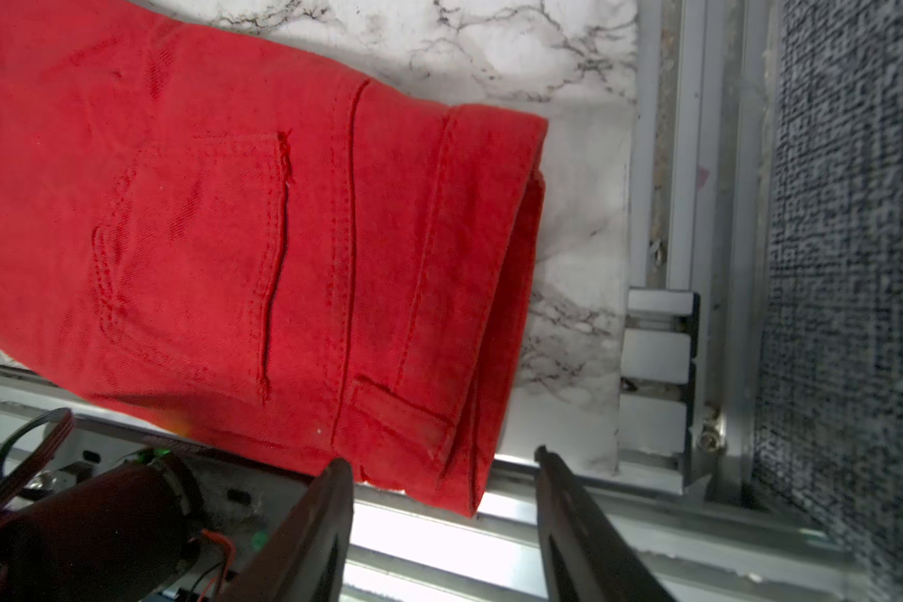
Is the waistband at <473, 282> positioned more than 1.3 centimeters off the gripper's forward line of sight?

yes

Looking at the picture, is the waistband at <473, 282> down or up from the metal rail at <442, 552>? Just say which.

up

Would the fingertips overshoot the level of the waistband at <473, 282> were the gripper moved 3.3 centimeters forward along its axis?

no

